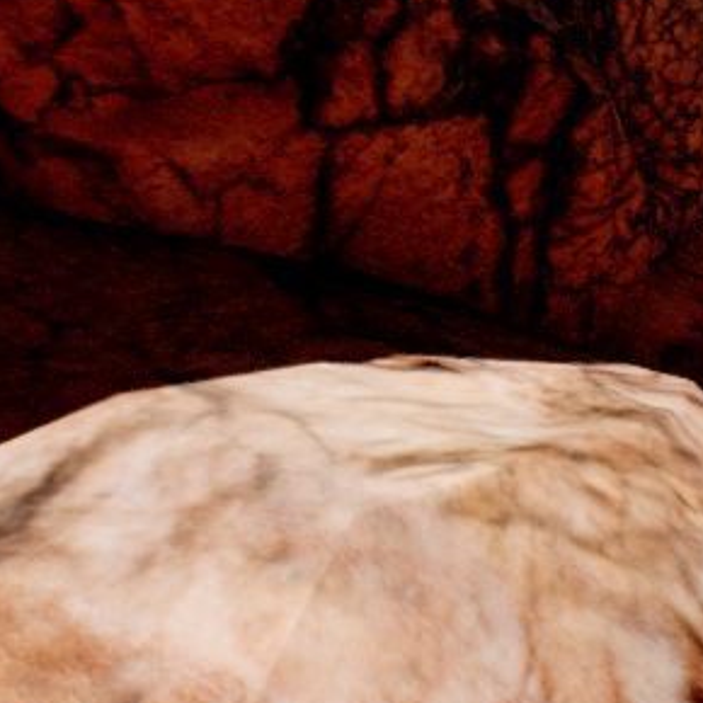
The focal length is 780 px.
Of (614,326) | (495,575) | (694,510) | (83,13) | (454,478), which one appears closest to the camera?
(495,575)

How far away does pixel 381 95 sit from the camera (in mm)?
9940

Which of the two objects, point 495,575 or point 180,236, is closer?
point 495,575

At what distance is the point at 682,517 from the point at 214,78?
7.58 meters

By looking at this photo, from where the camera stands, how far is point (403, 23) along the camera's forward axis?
32.9 ft

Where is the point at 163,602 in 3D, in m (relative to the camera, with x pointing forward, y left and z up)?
(3.35, 0.71, -0.95)

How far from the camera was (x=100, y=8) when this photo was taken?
9.09 m

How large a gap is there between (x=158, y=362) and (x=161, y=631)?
3103mm

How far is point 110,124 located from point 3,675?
23.9 feet

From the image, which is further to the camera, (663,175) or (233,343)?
(663,175)

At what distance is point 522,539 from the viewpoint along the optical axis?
161 inches

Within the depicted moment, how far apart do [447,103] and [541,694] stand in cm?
852

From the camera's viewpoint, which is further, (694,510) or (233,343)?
(233,343)

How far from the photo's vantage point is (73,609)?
336 centimetres

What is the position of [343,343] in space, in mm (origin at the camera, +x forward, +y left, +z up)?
(7165, 44, 125)

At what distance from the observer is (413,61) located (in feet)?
33.1

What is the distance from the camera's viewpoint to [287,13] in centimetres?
969

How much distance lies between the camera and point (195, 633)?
10.4 ft

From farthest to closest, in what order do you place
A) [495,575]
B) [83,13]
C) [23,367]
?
[83,13] → [23,367] → [495,575]

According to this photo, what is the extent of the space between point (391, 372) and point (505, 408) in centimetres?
111

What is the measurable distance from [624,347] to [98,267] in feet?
30.5

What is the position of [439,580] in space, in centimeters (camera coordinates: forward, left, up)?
(368, -42, -100)

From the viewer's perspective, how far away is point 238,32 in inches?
377
